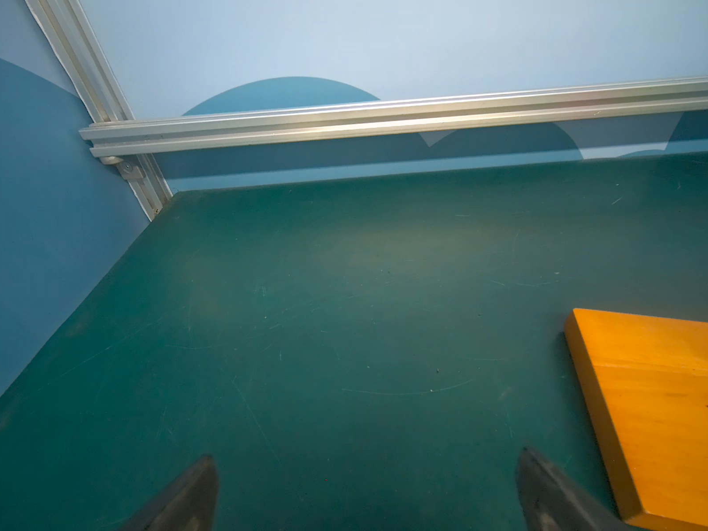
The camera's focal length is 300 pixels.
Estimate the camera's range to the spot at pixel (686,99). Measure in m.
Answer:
It's about 0.364 metres away.
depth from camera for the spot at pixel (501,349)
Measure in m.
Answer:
I'd say 0.207 metres.
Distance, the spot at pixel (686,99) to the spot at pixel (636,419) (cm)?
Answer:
~42.0 centimetres
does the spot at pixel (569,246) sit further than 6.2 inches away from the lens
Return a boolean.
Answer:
True
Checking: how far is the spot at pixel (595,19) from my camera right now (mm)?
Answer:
It's about 364 millimetres away.
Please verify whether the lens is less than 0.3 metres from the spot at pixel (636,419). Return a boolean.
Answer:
True
